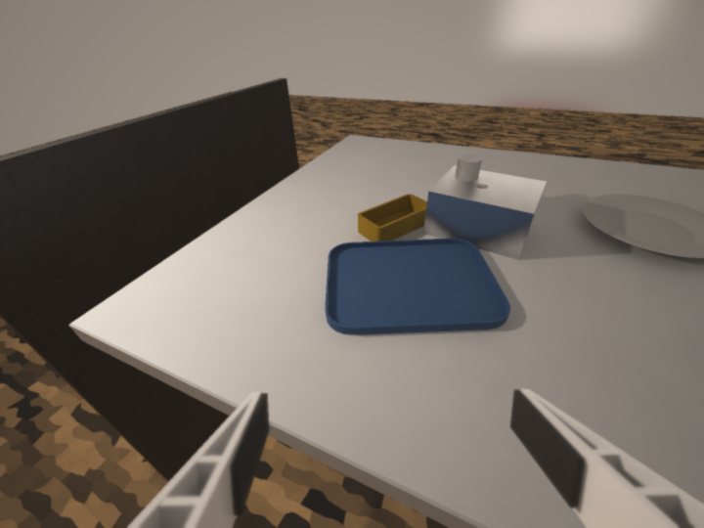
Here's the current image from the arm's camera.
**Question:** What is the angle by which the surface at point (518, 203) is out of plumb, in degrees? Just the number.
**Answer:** 90

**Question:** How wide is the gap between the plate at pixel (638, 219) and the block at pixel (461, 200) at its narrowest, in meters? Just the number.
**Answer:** 0.069

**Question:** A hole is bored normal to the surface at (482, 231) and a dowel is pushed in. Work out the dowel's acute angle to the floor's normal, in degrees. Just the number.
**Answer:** 90

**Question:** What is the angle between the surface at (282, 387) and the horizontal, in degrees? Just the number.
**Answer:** 0

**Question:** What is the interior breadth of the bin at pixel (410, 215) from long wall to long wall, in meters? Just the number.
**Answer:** 0.045

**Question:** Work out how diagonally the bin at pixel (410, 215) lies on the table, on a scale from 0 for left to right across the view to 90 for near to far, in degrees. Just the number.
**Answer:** 36

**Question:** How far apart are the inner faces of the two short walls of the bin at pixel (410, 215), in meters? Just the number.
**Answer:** 0.099

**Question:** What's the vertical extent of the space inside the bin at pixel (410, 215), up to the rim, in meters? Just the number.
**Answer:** 0.025

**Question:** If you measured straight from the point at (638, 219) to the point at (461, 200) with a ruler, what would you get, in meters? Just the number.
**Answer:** 0.288

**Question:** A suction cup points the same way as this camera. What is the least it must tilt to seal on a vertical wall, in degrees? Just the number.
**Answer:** 38

